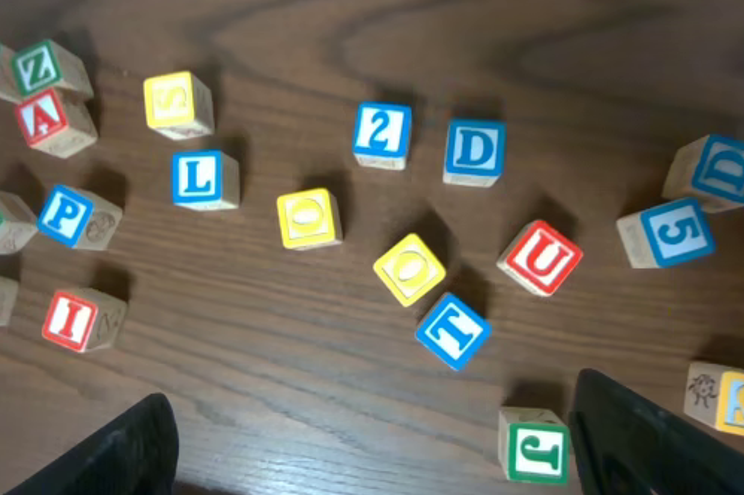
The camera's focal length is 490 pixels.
If I crop a thin strip at a time from the left side, which of the red-faced cube at pixel (540, 257) or the yellow cube at pixel (409, 267) stays in the picture longer?
=> the red-faced cube
After turning the image 90 degrees counterclockwise, is the yellow cube at pixel (409, 267) above or below the red-faced cube at pixel (540, 257)?
=> below
